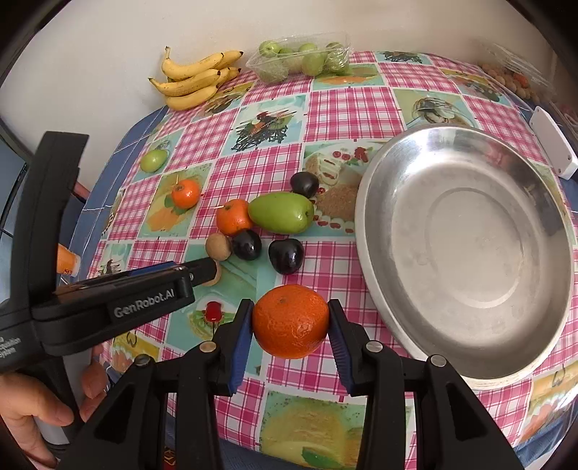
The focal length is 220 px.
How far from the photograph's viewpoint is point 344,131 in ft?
0.739

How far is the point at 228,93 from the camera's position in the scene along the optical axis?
1.209ft

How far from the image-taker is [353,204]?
18.8cm

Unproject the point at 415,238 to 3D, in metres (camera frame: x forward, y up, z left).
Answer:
(0.158, 0.008, -0.103)

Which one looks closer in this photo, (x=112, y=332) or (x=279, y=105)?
(x=112, y=332)

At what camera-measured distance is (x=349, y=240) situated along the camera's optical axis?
178mm

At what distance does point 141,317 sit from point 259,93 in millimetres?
383

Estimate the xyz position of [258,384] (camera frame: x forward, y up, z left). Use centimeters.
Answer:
(15.2, -10.8, 2.3)

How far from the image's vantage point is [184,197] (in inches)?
9.17

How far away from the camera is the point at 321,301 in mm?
104

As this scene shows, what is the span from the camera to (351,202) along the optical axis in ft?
0.621

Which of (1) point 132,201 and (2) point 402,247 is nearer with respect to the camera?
(2) point 402,247

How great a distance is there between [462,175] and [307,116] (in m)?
0.202

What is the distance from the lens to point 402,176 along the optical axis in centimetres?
17.3

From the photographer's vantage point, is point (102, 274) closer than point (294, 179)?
No

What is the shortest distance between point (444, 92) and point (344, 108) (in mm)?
170

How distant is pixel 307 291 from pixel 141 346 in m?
0.225

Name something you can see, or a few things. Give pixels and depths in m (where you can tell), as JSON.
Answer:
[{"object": "steel plate", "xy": [466, 365]}, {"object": "tablecloth", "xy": [354, 105], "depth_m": 0.237}]
